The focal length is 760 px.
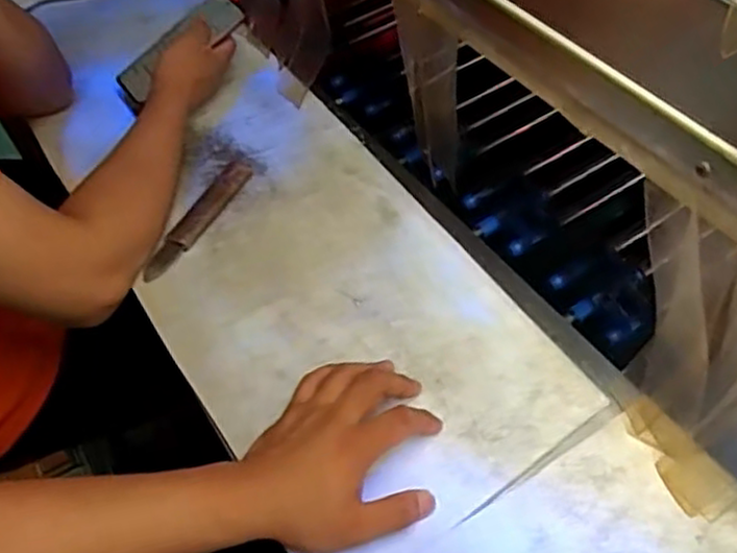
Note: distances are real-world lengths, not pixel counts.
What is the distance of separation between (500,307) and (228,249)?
27.0 centimetres

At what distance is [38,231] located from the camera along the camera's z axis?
0.628 metres

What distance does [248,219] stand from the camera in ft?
2.536

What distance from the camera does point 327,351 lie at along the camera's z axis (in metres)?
0.668

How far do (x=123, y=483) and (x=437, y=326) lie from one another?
28.2 cm

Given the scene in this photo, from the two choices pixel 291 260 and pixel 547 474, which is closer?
pixel 547 474

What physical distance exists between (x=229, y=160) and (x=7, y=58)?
0.246m

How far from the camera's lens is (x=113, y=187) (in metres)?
0.693

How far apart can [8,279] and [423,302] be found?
1.115ft

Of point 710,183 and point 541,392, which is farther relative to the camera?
point 541,392

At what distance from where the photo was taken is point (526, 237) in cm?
79.3

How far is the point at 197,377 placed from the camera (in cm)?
64.9

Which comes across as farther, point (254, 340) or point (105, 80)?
point (105, 80)

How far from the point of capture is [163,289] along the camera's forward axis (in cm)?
72.0

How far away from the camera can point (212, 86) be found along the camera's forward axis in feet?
2.840

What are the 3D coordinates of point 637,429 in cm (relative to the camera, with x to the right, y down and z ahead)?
(20.8, 11.8, 58.2)

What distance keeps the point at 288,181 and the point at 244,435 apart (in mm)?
296

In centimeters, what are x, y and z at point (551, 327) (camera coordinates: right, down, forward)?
(16.1, 4.4, 66.4)

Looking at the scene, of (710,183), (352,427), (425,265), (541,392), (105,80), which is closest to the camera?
(710,183)

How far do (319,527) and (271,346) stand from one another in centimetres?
19.0

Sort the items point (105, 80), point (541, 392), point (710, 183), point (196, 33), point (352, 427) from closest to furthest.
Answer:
1. point (710, 183)
2. point (352, 427)
3. point (541, 392)
4. point (196, 33)
5. point (105, 80)

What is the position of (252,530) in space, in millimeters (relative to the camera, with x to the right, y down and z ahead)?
(-77, 169, 512)

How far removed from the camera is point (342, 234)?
0.744 metres
